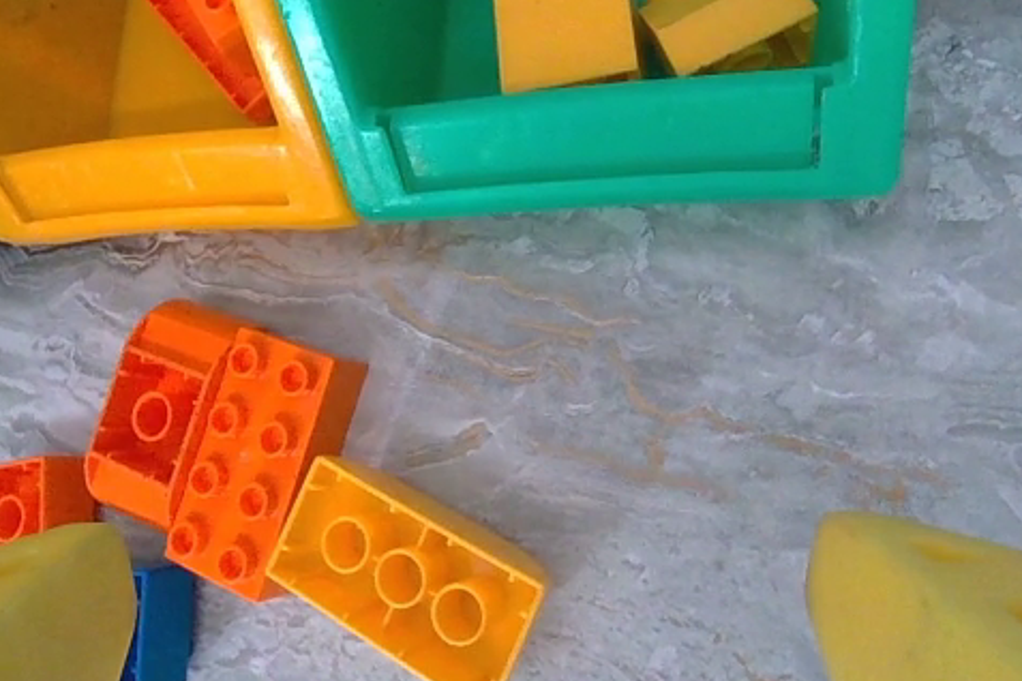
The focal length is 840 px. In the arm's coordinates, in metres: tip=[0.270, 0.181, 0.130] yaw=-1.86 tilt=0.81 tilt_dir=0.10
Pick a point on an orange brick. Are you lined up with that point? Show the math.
Orange brick: at (279, 414)
Where the gripper would land if it went straight down: (655, 521)
Offset right in the image ≈ -0.090 m
Offset up in the image ≈ 0.029 m
Image right, in the arm's axes = (cos(yaw), sin(yaw)) = (cos(-1.86), sin(-1.86)) = (-0.285, -0.958)
Image up, in the arm's axes = (-sin(yaw), cos(yaw)) = (0.958, -0.285)
Move = offset right × image right + offset up × image up = -0.090 × (-0.285, -0.958) + 0.029 × (0.958, -0.285) = (0.053, 0.078) m
Target = tip + move = (0.270, 0.181) + (0.053, 0.078) = (0.323, 0.259) m
Length of the move = √(0.053² + 0.078²) = 0.094 m
Lined up (within 0.02 m)? 0.094 ≥ 0.02, so no
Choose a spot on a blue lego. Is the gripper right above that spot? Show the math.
Blue lego: at (166, 589)
Where the gripper would land if it went straight down: (655, 521)
Offset right in the image ≈ -0.128 m
Offset up in the image ≈ -0.016 m
Image right, in the arm's axes = (cos(yaw), sin(yaw)) = (cos(-1.86), sin(-1.86)) = (-0.285, -0.958)
Image up, in the arm's axes = (-sin(yaw), cos(yaw)) = (0.958, -0.285)
Move = offset right × image right + offset up × image up = -0.128 × (-0.285, -0.958) + (-0.016) × (0.958, -0.285) = (0.021, 0.127) m
Target = tip + move = (0.270, 0.181) + (0.021, 0.127) = (0.291, 0.308) m
Length of the move = √(0.021² + 0.127²) = 0.129 m
Lined up (within 0.02 m)? 0.129 ≥ 0.02, so no
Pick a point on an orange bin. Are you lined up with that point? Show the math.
Orange bin: at (65, 112)
Where the gripper would land if it went straight down: (655, 521)
Offset right in the image ≈ -0.168 m
Offset up in the image ≈ 0.125 m
Image right, in the arm's axes = (cos(yaw), sin(yaw)) = (cos(-1.86), sin(-1.86)) = (-0.285, -0.958)
Image up, in the arm's axes = (-sin(yaw), cos(yaw)) = (0.958, -0.285)
Move = offset right × image right + offset up × image up = -0.168 × (-0.285, -0.958) + 0.125 × (0.958, -0.285) = (0.168, 0.125) m
Target = tip + move = (0.270, 0.181) + (0.168, 0.125) = (0.438, 0.306) m
Length of the move = √(0.168² + 0.125²) = 0.209 m
Lined up (within 0.02 m)? 0.209 ≥ 0.02, so no
